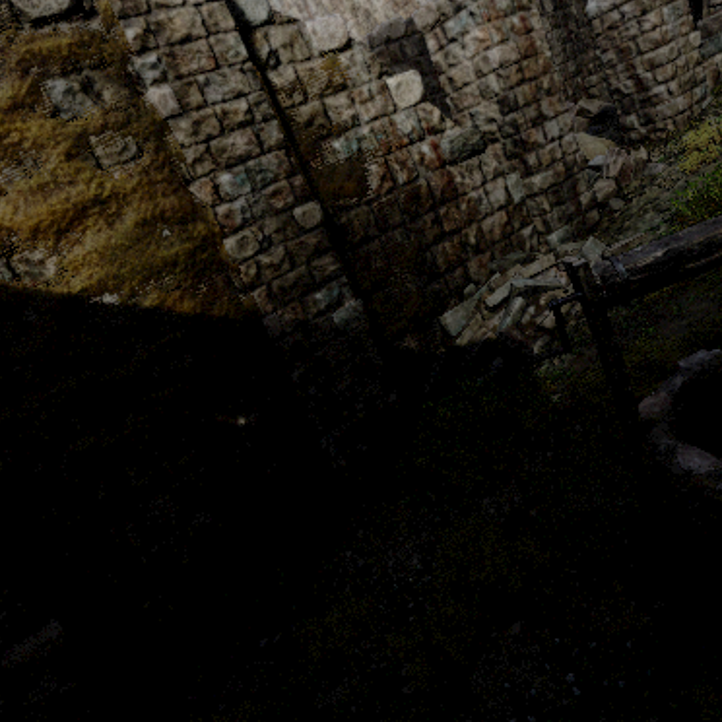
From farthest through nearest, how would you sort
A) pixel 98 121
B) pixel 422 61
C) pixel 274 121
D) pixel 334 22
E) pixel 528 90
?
1. pixel 422 61
2. pixel 528 90
3. pixel 334 22
4. pixel 274 121
5. pixel 98 121

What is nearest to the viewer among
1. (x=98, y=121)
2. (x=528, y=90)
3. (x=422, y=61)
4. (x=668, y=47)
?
(x=98, y=121)

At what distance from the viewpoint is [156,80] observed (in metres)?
6.63

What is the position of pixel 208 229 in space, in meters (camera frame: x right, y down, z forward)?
(-1.71, -1.47, 7.10)

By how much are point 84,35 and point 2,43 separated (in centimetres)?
77

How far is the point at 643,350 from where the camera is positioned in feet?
20.9

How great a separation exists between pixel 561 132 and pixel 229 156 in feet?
19.6

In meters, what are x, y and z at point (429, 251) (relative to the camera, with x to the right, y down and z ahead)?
(1.02, -1.59, 9.13)

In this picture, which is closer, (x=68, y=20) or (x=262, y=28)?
(x=68, y=20)

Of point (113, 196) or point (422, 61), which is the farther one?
point (422, 61)

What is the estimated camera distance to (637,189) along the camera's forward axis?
10.9m

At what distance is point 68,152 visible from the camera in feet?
21.2

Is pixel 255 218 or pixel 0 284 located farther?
pixel 255 218

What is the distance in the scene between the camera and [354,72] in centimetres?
840

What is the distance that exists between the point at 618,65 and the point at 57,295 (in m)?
11.8

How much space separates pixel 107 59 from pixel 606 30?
10292 millimetres

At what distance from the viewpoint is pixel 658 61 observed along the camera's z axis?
12084 millimetres

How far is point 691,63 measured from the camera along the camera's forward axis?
1246 cm

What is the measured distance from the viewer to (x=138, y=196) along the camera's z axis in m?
6.82

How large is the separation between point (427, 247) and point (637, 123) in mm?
7025

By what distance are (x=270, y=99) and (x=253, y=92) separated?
230 millimetres

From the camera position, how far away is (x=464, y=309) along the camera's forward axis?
920 centimetres

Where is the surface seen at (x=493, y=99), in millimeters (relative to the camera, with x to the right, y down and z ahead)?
(2114, -4111, 9862)
